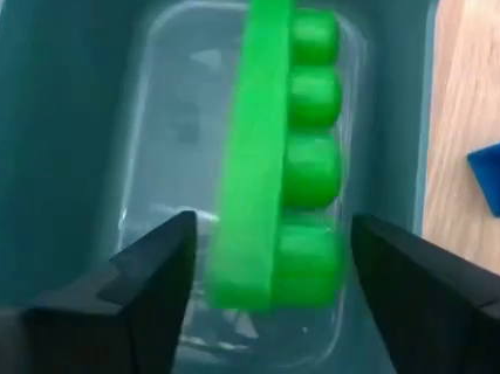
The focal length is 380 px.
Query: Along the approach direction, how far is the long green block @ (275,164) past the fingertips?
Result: 1.0 centimetres
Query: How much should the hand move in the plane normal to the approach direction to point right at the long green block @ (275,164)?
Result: left 0.0 centimetres, up 1.8 centimetres
